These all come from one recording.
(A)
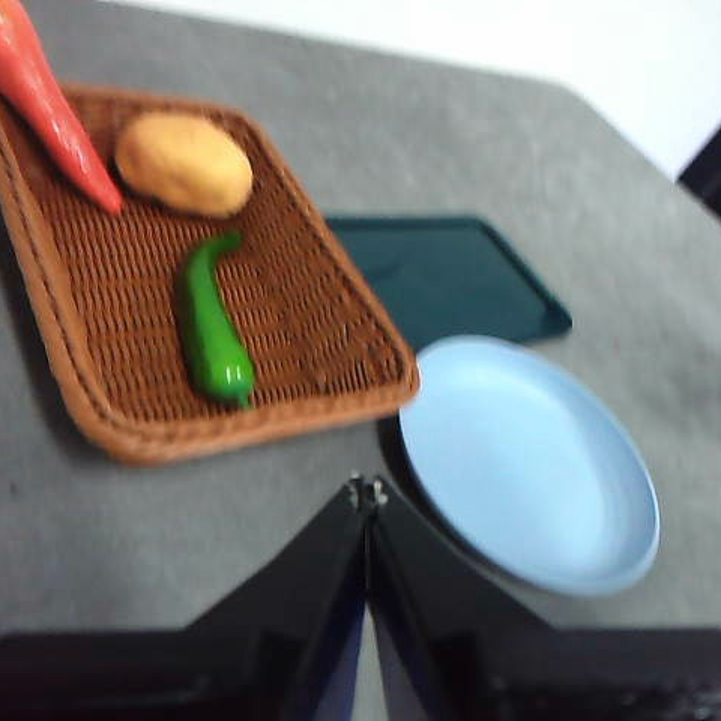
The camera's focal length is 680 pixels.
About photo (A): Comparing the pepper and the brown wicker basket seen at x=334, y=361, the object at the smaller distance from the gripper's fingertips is the pepper.
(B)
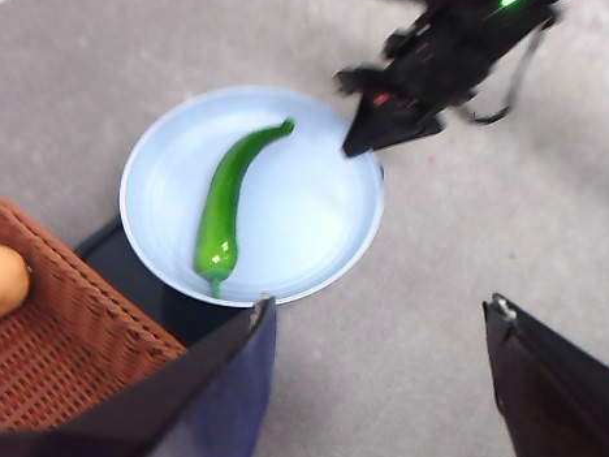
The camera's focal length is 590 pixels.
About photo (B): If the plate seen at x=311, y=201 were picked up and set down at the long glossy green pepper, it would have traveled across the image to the left.
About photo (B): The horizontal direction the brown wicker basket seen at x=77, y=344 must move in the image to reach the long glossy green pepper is right.
